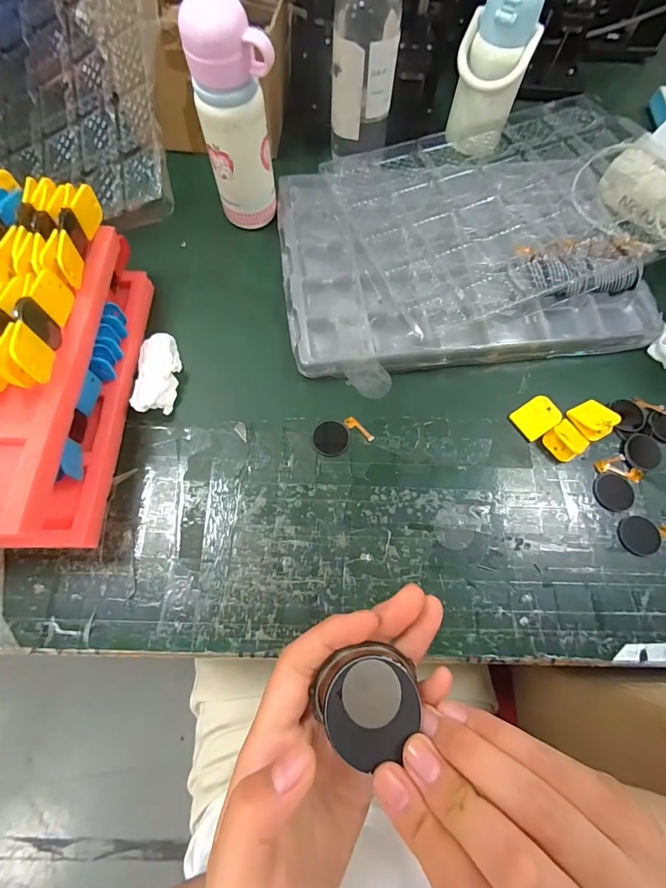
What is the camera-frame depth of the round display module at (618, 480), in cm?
43.1
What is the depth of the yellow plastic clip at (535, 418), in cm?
44.4
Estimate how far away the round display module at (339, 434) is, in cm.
43.9
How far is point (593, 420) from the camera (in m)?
0.436
